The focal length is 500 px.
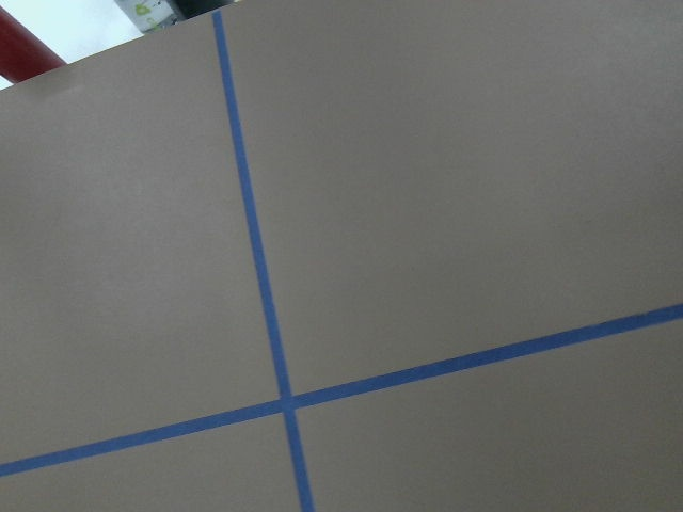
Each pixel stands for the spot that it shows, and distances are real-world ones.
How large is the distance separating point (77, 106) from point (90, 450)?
33.3 cm

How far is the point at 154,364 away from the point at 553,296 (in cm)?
32.0

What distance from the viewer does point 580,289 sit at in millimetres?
357

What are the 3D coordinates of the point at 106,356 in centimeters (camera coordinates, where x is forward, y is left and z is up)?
(42.5, 20.2, -8.4)

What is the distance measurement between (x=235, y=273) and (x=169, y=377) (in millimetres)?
100

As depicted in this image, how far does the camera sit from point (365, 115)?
1.415ft

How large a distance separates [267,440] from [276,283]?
12.2 centimetres

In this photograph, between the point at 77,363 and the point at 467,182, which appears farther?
the point at 77,363

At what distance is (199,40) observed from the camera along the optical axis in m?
0.49

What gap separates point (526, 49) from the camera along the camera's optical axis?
416mm

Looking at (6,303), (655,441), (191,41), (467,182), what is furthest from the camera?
(191,41)

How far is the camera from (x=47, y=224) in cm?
47.3

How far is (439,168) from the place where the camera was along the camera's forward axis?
40.4 cm

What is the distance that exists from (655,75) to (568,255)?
0.16 meters

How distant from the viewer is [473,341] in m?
0.36

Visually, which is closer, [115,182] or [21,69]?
[115,182]

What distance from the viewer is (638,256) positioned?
355 mm

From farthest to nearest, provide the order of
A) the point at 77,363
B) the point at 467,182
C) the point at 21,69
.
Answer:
the point at 21,69 → the point at 77,363 → the point at 467,182

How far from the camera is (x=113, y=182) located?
469 millimetres

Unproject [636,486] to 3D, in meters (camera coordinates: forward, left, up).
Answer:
(0.320, -0.191, -0.148)

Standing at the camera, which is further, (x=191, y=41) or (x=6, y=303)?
(x=191, y=41)

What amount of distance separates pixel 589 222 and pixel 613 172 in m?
0.04

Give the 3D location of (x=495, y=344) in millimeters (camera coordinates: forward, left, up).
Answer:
(361, -112, -62)
